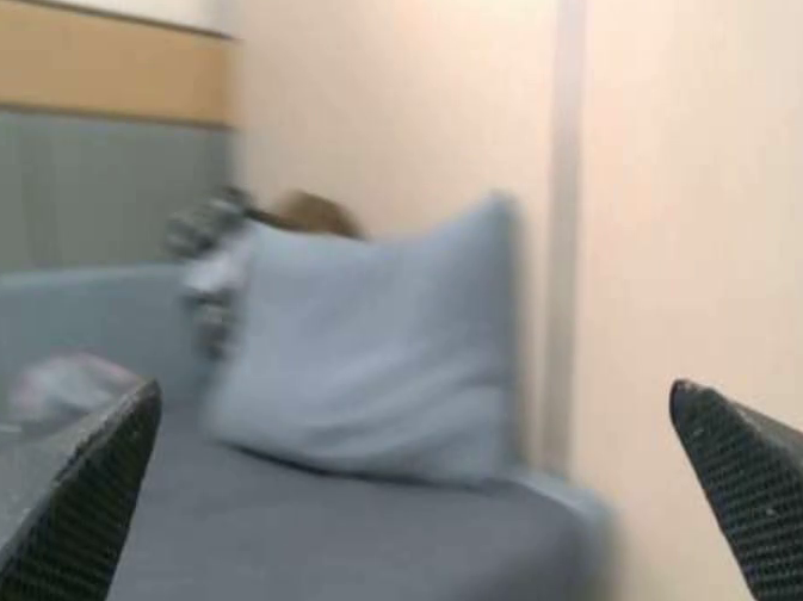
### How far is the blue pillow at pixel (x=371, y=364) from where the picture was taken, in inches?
In this image, the depth of the blue pillow at pixel (x=371, y=364) is roughly 42.6 inches.

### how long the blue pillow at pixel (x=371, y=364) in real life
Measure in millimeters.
In the real world, the longest dimension of the blue pillow at pixel (x=371, y=364) is about 576 millimeters.

